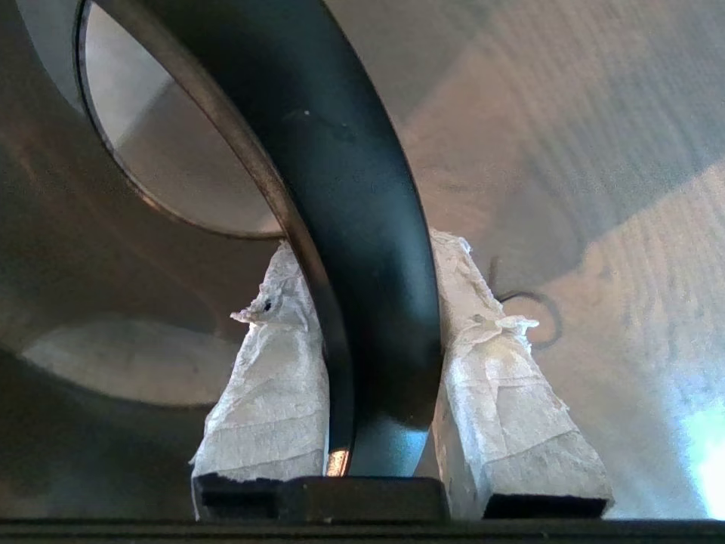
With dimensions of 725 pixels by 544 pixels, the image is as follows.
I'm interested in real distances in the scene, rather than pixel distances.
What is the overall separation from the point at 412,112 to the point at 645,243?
0.249 m

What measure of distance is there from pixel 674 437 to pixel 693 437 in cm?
2.0

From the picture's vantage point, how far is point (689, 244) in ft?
1.511

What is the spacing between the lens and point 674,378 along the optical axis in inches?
20.59

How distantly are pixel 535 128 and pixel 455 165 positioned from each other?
0.238 ft

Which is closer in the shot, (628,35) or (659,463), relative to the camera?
(628,35)

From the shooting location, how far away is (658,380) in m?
0.527

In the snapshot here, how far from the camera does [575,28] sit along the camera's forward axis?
1.291 feet

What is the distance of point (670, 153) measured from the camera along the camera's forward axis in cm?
43.8

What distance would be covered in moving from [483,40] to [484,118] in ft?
0.202

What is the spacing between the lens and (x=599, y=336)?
50.8 cm

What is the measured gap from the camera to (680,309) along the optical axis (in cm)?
48.8

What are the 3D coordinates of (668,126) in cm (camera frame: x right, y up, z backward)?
(25.9, 12.3, -42.8)

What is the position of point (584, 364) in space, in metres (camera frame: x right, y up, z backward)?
(0.232, -0.097, -0.525)

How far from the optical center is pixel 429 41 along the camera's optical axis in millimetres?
395

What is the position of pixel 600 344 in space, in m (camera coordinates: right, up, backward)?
(0.241, -0.075, -0.512)

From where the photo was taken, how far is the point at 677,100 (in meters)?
0.419

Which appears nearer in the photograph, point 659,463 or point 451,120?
point 451,120

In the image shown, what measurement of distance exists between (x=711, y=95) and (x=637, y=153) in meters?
0.066

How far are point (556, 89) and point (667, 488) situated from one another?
49.2cm
